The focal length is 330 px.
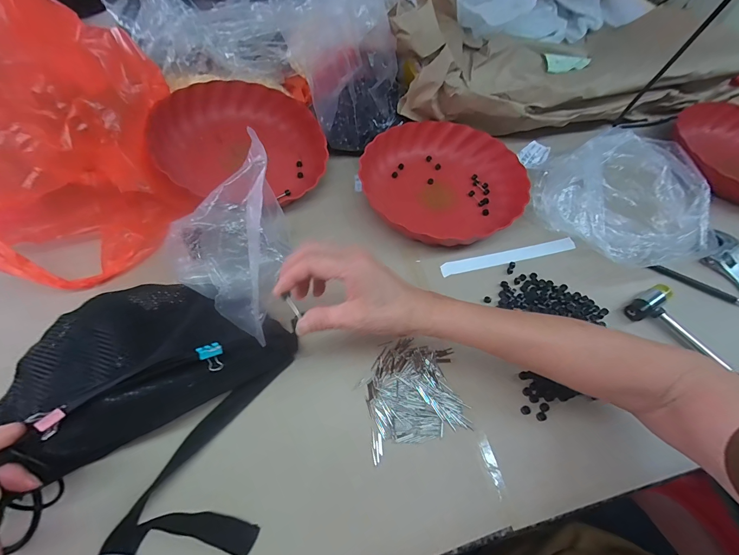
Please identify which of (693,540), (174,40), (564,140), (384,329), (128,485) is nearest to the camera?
(384,329)

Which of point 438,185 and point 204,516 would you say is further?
point 438,185

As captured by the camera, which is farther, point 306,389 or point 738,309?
point 738,309

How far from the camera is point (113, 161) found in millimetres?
397

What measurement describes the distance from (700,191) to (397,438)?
1.668ft

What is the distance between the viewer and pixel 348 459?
1.197 ft

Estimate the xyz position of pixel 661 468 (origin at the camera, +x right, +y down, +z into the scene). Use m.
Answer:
(0.290, 0.189, 0.332)

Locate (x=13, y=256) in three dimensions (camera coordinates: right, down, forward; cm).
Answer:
(-40.6, -2.4, 38.2)

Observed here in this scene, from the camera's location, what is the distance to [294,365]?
0.390 metres

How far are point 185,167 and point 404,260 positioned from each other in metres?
0.352

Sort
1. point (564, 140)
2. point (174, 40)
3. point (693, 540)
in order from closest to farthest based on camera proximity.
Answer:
point (693, 540), point (174, 40), point (564, 140)

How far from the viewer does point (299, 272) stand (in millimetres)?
287

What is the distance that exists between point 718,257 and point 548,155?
0.272 m

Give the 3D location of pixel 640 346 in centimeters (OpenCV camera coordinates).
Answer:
(23.0, 5.8, 28.4)

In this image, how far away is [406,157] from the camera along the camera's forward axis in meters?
0.563

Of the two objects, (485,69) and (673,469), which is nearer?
(673,469)

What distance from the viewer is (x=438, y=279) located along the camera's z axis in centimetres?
45.2

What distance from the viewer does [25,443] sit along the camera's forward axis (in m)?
0.268

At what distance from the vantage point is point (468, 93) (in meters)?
0.513

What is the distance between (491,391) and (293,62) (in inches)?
22.81

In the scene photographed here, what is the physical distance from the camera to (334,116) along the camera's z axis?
536 mm

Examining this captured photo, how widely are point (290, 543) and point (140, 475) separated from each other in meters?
0.158
